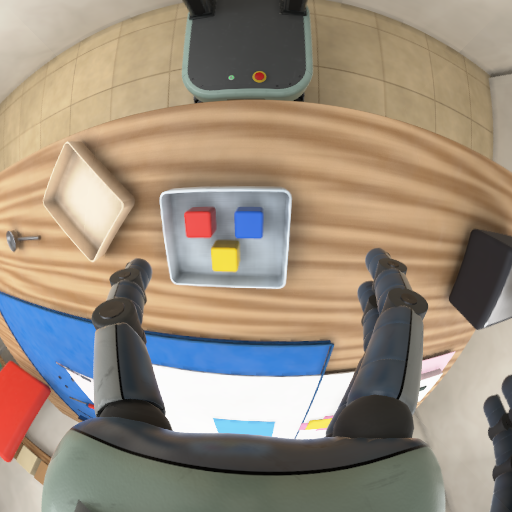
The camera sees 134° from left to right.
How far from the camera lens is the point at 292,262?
313 millimetres

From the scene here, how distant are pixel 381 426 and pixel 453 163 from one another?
15.98 inches

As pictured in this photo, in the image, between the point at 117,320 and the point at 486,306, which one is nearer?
the point at 117,320

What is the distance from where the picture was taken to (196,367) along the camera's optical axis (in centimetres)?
41.0

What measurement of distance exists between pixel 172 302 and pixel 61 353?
560 mm

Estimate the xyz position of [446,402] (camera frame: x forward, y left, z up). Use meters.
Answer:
(1.064, -1.633, -1.256)

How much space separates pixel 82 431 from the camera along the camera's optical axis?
0.077 feet

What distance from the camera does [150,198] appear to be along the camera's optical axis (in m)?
0.281

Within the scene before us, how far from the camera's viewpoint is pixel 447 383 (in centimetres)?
113.6

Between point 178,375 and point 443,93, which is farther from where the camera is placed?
point 443,93

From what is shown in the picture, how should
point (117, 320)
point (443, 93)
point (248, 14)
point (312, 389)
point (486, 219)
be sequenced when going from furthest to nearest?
point (443, 93)
point (248, 14)
point (312, 389)
point (486, 219)
point (117, 320)

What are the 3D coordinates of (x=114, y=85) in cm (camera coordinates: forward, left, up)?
(76.1, 77.2, 93.0)

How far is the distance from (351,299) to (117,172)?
1.377 ft

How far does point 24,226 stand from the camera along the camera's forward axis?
0.301m

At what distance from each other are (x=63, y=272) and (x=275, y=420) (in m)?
0.655

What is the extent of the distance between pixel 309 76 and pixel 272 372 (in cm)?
90.2

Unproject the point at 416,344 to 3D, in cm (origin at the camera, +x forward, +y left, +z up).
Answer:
(4.7, -4.6, -2.5)

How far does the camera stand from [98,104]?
0.800 meters

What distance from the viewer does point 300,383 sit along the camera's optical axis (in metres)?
0.415

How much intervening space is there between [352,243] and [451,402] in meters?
2.066

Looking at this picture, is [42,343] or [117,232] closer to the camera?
[117,232]

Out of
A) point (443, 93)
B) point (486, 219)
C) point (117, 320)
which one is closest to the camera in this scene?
point (117, 320)

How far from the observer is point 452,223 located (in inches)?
10.76
